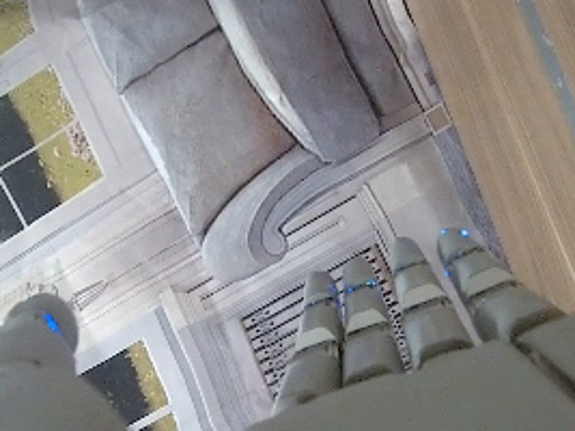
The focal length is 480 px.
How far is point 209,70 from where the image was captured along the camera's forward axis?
61.6 centimetres

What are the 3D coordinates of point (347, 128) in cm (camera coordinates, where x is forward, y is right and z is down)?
(59.1, 7.4, -9.5)

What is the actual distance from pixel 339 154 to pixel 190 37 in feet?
0.761

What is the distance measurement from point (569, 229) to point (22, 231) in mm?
643

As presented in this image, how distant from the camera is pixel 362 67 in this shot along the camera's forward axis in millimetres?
599

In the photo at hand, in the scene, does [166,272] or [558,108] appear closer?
[558,108]

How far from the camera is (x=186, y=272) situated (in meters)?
0.613

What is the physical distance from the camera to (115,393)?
61.0cm

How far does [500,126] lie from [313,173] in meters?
0.243

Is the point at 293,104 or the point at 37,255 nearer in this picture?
the point at 293,104

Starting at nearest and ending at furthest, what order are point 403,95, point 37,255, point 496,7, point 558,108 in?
point 558,108 < point 496,7 < point 403,95 < point 37,255

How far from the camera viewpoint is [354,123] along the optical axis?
590 mm

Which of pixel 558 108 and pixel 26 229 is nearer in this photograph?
pixel 558 108

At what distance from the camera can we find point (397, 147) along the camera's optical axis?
0.585m

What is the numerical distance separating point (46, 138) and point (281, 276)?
356 millimetres

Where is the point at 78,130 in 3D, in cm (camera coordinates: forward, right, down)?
(64.2, -27.4, -10.0)

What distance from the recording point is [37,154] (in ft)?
2.129

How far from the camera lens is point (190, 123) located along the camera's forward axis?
2.026 feet

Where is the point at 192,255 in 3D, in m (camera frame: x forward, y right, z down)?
(0.614, -0.121, 0.049)

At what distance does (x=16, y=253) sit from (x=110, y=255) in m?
0.140

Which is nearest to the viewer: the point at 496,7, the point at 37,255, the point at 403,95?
the point at 496,7

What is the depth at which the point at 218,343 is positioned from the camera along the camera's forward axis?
0.593 m

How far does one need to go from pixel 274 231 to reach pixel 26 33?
411 mm
